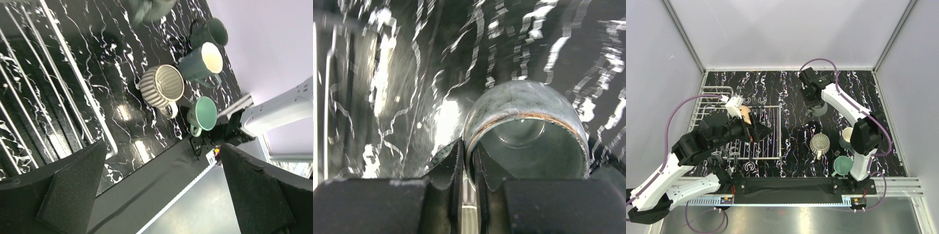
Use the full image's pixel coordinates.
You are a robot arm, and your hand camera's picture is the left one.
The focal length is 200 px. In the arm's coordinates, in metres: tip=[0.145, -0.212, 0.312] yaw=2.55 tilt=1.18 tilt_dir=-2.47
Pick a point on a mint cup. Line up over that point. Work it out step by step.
Mint cup: pixel (202, 113)
Going straight down, the gripper lands at: (69, 157)
Error right in the image ≈ 0.335 m
Error up in the image ≈ 0.134 m
Image right, in the arm's axes = (cos(yaw), sin(yaw)) = (cos(2.55), sin(2.55)) = (-0.830, 0.558)
Image up, in the arm's axes = (-sin(yaw), cos(yaw)) = (-0.558, -0.830)
Move = error right · image right + error up · image up = 0.335 · (-0.830, 0.558) + 0.134 · (-0.558, -0.830) = (-0.353, 0.076) m
Target = tip + move = (0.145, -0.212) + (-0.353, 0.076) = (-0.208, -0.136) m
Length of the move = √((-0.353)² + 0.076²) = 0.361 m
Lined up to begin with (within 0.02 m)? 0.361 ≥ 0.02, so no
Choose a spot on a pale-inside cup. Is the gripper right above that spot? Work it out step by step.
Pale-inside cup: pixel (205, 59)
Going straight down, the gripper lands at: (69, 157)
Error right in the image ≈ 0.268 m
Error up in the image ≈ 0.249 m
Image right, in the arm's axes = (cos(yaw), sin(yaw)) = (cos(2.55), sin(2.55)) = (-0.830, 0.558)
Image up, in the arm's axes = (-sin(yaw), cos(yaw)) = (-0.558, -0.830)
Move = error right · image right + error up · image up = 0.268 · (-0.830, 0.558) + 0.249 · (-0.558, -0.830) = (-0.361, -0.057) m
Target = tip + move = (0.145, -0.212) + (-0.361, -0.057) = (-0.216, -0.269) m
Length of the move = √((-0.361)² + (-0.057)²) = 0.365 m
Lined up (within 0.02 m)? 0.365 ≥ 0.02, so no
